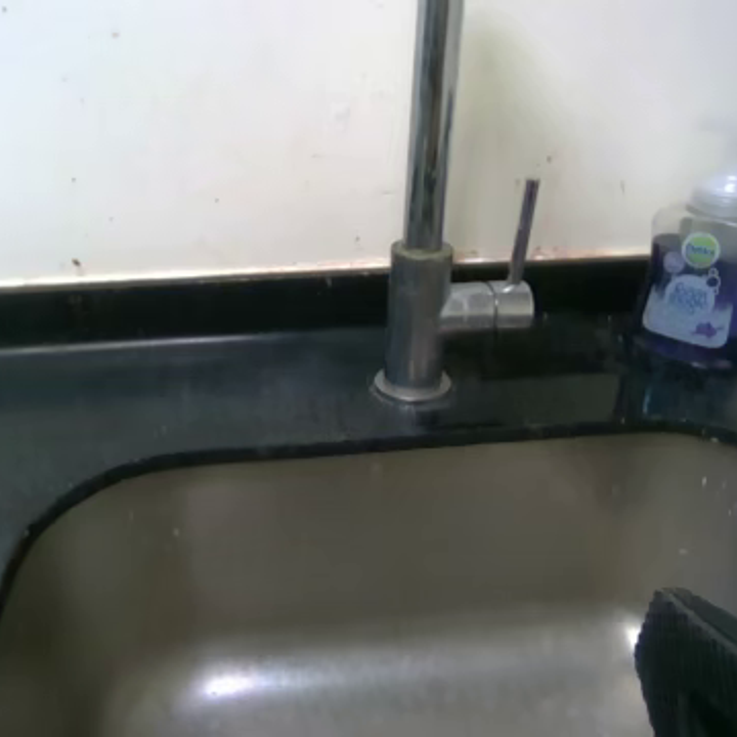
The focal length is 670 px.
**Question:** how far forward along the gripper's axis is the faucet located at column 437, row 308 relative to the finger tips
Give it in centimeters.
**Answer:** Approximately 31.4 centimeters.

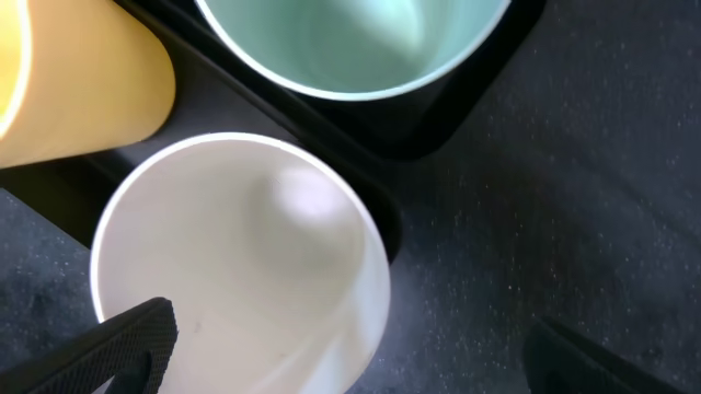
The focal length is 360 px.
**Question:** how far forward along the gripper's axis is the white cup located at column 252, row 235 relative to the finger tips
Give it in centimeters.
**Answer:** Approximately 5.9 centimeters.

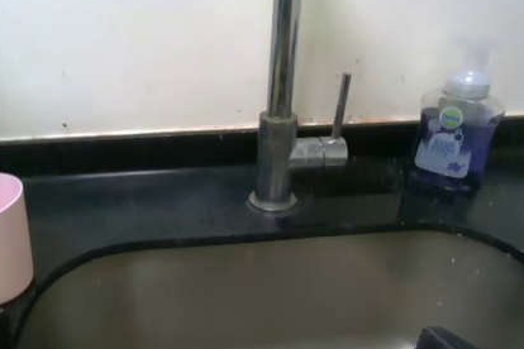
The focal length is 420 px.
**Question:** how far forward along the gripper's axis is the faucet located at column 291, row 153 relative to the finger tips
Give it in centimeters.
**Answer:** Approximately 31.7 centimeters.

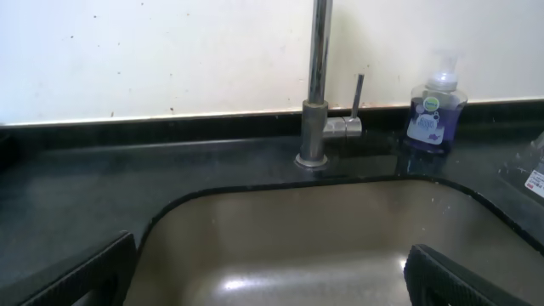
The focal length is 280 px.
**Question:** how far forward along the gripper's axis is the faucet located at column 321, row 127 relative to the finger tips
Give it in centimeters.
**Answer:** Approximately 31.4 centimeters.

